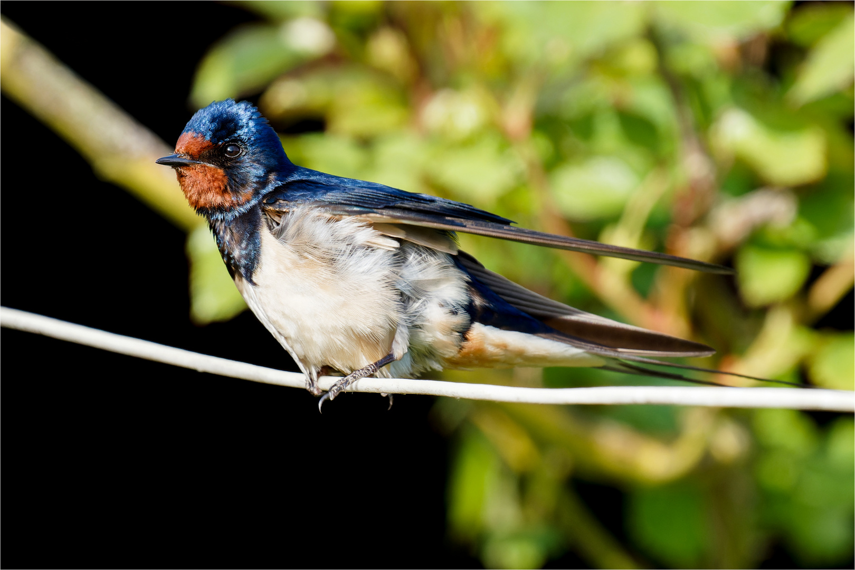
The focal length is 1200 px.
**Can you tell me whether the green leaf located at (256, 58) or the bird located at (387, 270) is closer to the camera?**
The closer one is the bird.

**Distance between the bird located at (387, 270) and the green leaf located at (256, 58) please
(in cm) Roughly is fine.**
Best guess: 11 cm.

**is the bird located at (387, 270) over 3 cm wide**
yep

